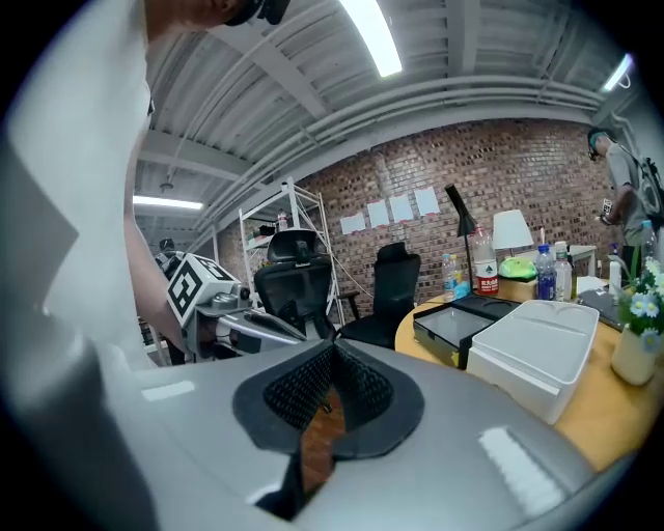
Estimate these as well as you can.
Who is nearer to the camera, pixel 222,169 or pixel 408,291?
pixel 408,291
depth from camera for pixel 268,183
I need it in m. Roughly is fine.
2.2 meters
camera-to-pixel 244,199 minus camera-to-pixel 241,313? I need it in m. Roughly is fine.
2.4 meters
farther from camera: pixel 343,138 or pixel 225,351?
pixel 343,138
